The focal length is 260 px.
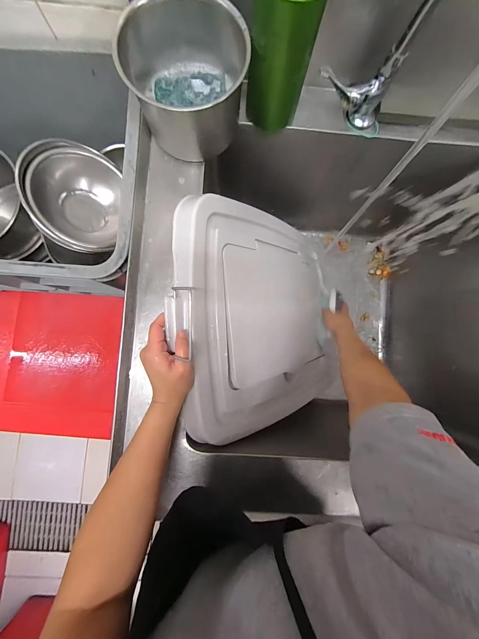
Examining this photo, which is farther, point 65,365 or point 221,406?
point 65,365

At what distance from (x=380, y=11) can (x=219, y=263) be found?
0.406 m

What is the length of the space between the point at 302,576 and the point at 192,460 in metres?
0.222

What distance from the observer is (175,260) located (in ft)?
1.200

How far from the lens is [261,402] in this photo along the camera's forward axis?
0.464m

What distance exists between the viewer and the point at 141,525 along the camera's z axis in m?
0.282

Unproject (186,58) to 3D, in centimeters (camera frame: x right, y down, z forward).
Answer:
(-8.1, -40.1, 40.5)

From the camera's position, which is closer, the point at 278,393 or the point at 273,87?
the point at 273,87

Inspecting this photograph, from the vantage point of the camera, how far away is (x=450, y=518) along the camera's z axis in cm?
16.1

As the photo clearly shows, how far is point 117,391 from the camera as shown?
37.7 cm

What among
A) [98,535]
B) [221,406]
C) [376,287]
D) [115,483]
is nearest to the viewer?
[98,535]

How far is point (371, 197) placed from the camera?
354 mm

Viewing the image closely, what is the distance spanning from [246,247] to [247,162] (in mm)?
226

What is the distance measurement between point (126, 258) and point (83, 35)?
0.355 meters

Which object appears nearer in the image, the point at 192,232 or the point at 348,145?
the point at 192,232

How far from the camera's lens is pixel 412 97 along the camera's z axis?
0.413 meters

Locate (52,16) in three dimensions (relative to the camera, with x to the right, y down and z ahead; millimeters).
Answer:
(-272, -440, 383)

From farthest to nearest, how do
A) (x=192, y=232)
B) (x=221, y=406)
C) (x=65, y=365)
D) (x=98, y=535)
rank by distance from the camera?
(x=65, y=365)
(x=221, y=406)
(x=192, y=232)
(x=98, y=535)

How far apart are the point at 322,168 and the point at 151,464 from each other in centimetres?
59.5

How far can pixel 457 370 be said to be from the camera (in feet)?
1.727

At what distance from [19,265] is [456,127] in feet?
2.409

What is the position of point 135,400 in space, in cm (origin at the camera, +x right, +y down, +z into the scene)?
(-15.4, 12.0, 39.2)

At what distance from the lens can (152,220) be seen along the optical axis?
1.349 ft
